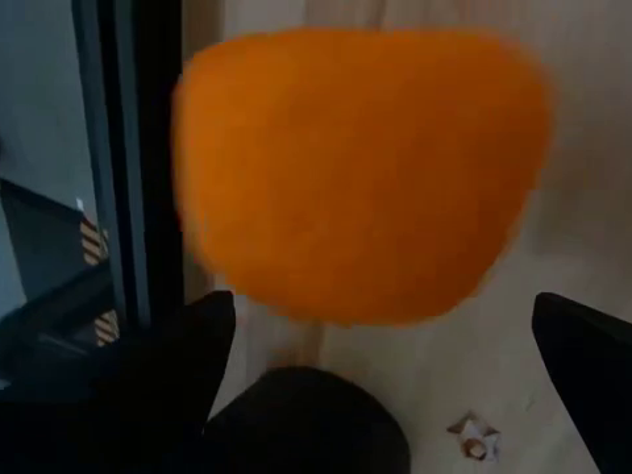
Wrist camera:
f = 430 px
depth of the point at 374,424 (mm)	169
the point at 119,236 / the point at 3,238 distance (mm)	2181
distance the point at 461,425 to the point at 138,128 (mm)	162
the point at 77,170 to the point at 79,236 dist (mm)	290
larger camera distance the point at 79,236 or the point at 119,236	point at 79,236
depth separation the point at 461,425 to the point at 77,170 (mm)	1380
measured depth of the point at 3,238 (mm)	1959
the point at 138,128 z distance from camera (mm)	154
